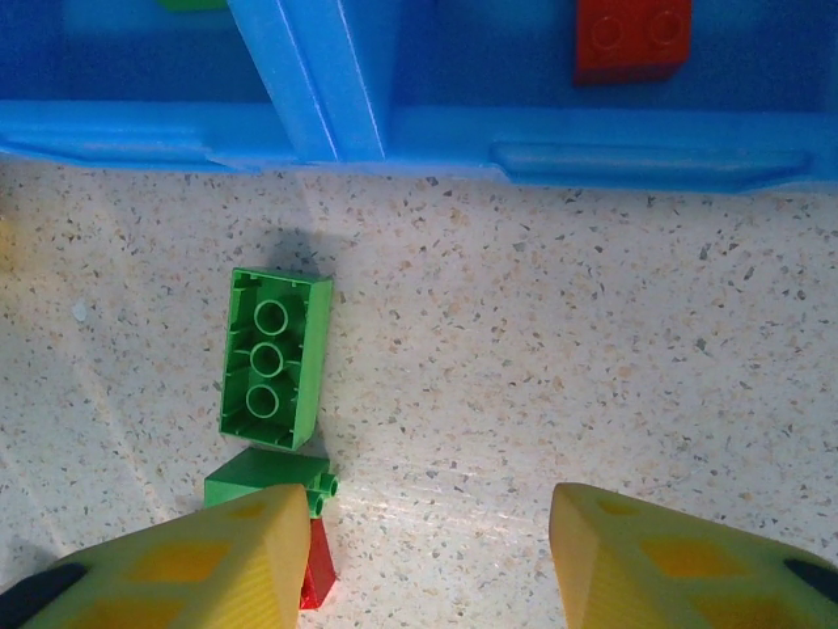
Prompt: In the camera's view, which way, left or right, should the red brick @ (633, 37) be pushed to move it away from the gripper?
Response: right

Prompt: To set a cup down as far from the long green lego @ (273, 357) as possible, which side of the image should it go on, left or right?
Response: right

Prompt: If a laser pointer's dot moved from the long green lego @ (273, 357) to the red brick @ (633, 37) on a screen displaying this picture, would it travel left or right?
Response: right

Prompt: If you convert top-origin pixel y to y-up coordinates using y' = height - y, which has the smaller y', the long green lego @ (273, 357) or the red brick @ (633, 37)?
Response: the long green lego

